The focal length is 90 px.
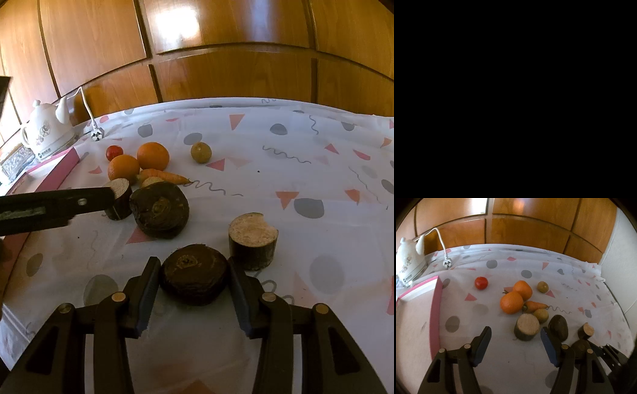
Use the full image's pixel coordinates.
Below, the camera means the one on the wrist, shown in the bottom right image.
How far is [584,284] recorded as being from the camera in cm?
28.6

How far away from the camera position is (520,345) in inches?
5.01

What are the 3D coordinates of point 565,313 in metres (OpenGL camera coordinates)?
(0.110, -0.024, -0.182)

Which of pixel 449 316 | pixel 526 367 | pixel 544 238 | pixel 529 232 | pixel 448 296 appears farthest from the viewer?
pixel 544 238

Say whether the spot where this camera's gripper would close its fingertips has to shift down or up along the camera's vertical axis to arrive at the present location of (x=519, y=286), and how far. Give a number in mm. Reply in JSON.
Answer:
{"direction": "up", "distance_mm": 64}

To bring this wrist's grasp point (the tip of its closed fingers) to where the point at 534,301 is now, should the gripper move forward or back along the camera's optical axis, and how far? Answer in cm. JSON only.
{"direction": "forward", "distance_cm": 6.0}

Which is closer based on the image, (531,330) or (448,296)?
(531,330)

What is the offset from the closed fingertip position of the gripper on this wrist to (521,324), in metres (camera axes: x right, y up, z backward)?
(0.008, 0.005, 0.006)

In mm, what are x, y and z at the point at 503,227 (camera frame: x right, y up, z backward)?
(-47, 297, -271)

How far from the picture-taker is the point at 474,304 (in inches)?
6.25

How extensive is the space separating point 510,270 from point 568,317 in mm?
188

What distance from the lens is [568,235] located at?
0.308 metres

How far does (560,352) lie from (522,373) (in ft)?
0.228

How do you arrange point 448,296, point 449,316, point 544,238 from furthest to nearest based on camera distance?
point 544,238 → point 448,296 → point 449,316

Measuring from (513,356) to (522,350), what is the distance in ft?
0.056

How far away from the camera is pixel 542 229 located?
29.1 centimetres

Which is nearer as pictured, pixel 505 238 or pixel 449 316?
pixel 449 316

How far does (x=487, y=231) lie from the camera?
0.899 ft

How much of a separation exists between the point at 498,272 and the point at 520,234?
0.738ft

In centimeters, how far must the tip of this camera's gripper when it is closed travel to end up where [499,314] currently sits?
4.0

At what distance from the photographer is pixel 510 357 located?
114 mm

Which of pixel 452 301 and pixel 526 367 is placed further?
pixel 452 301

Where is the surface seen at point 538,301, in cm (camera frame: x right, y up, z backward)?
(4.7, 0.3, -19.2)

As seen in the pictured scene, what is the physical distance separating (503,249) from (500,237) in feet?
0.186

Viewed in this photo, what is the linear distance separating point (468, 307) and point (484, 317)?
0.036 metres

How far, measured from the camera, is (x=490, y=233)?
28.4 cm

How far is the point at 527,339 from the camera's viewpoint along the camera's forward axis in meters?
0.126
